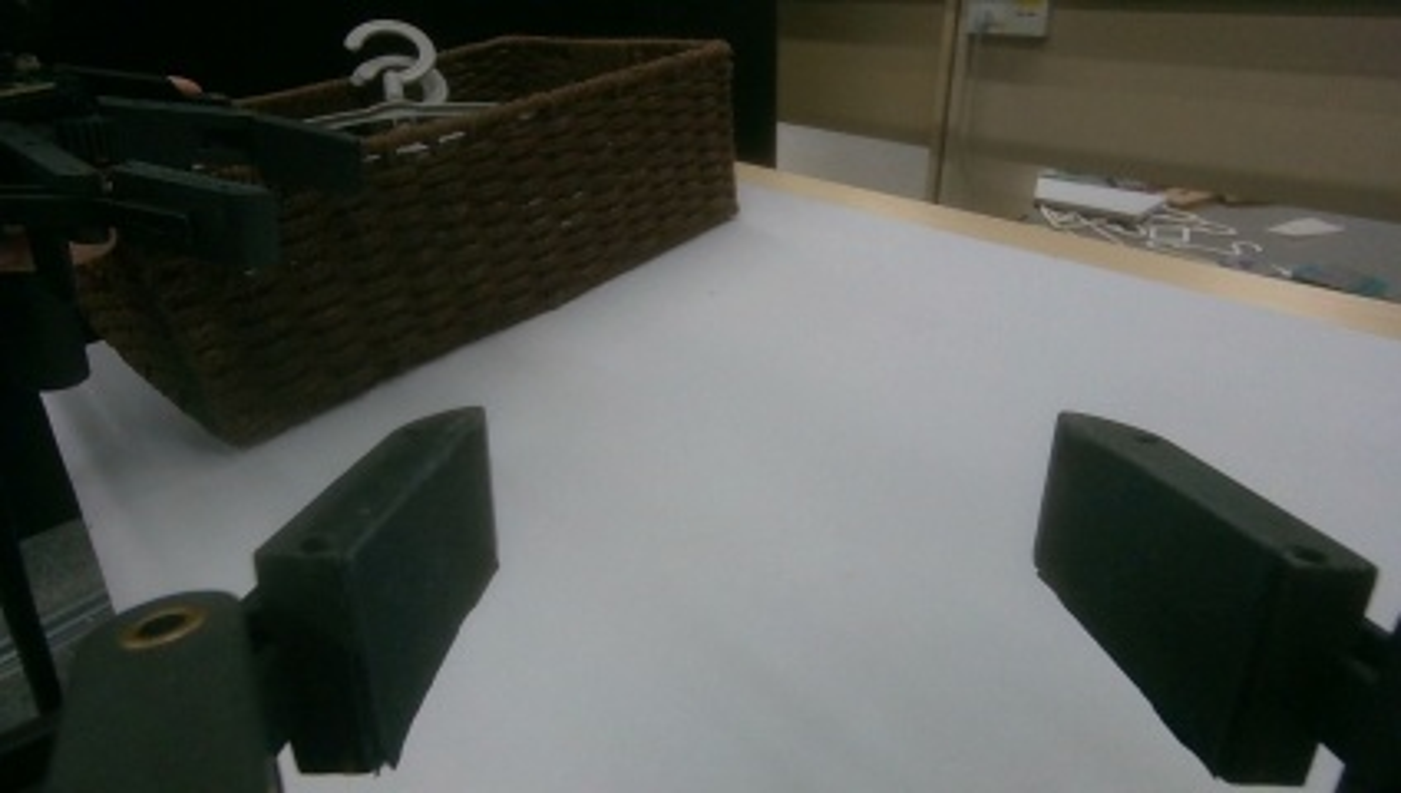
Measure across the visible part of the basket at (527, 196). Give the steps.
Real span ≈ 40.5 cm
Opposite edges: (130, 364), (727, 65)
Span in the image = √((727 - 130)² + (364 - 65)²) = 668 px
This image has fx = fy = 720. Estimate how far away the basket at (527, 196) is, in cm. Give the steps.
Distance from the camera = focal length · real span / span in the image = 720 · 40.5 / 668 = 43.7 cm
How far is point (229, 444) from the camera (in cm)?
34.9
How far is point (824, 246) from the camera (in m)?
0.50
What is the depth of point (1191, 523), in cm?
7.4
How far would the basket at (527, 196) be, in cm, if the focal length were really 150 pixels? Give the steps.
Distance from the camera = focal length · real span / span in the image = 150 · 40.5 / 668 = 9.1 cm
